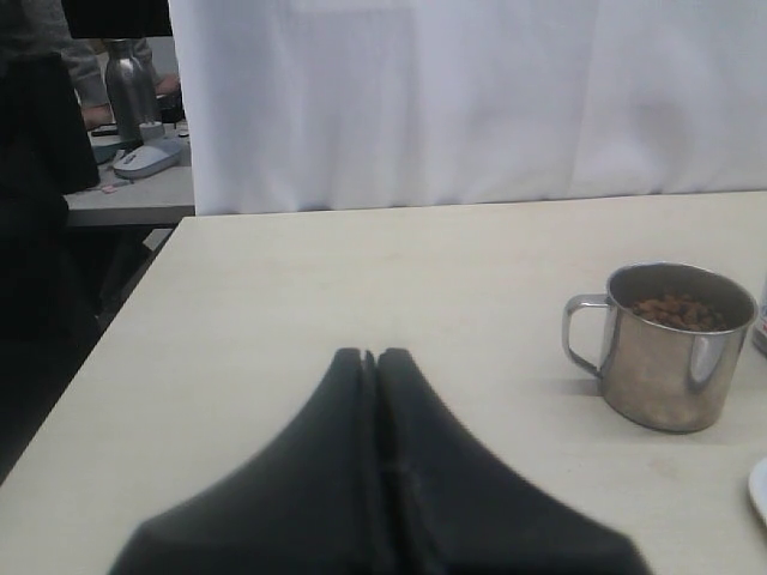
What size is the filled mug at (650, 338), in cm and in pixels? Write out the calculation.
True span ≈ 10.9 cm
Endpoints: (624, 415), (676, 264)
Span in pixels = sqrt((676 - 624)^2 + (415 - 264)^2) = 160 px
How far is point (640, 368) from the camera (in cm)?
35.9
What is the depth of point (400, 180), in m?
0.682
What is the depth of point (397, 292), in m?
0.534
